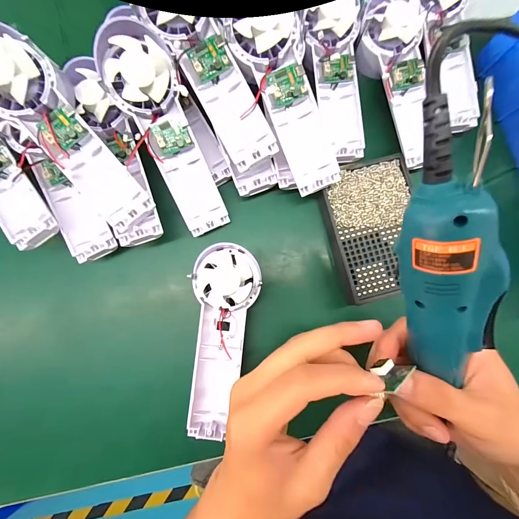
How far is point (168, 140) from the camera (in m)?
0.235
